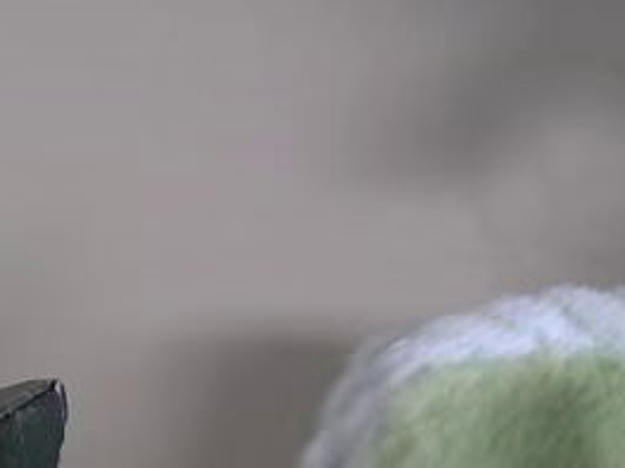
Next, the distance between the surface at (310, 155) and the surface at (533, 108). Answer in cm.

Approximately 6.3 centimeters.

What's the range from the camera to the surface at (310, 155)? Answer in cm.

Approximately 23.2 centimeters.

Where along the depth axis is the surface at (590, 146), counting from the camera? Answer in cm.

Approximately 24.3 centimeters.

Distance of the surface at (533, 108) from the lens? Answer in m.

Approximately 0.250 meters.

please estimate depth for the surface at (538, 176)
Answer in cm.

Approximately 23.3 centimeters.

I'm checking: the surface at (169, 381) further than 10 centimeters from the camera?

Yes.

